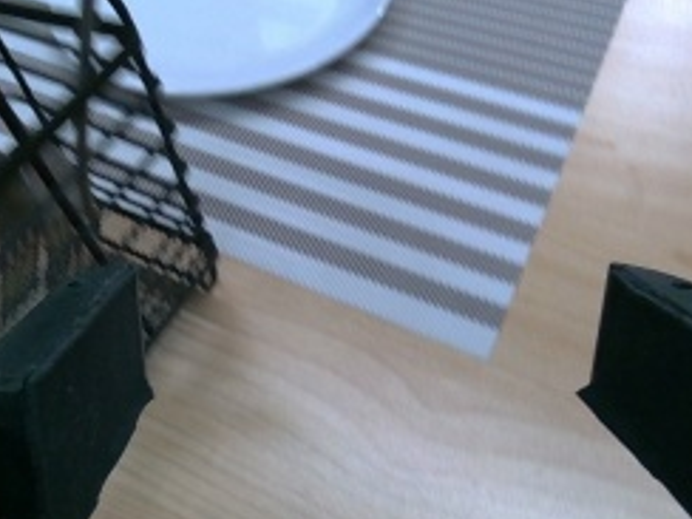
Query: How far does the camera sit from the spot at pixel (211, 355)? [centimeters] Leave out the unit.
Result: 24.3
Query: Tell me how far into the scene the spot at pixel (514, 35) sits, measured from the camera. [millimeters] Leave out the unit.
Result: 349
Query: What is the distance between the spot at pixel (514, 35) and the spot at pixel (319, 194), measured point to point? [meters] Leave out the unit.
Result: 0.155
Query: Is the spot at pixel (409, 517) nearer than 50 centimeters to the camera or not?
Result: yes
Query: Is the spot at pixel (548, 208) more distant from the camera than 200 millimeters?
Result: yes
